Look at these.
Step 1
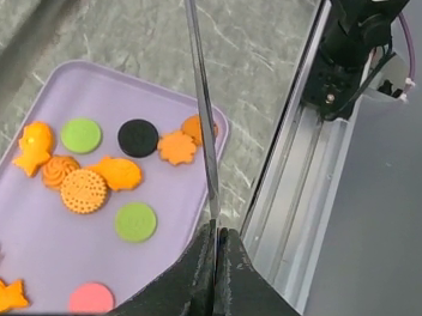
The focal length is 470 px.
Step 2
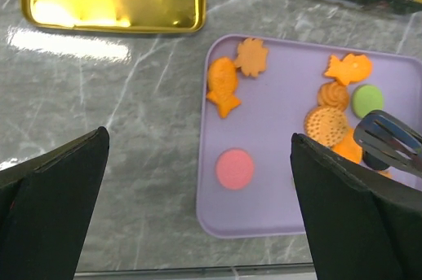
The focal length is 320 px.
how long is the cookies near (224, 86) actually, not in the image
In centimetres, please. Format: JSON {"answer_cm": 6.3}
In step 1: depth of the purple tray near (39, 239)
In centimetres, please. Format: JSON {"answer_cm": 48.5}
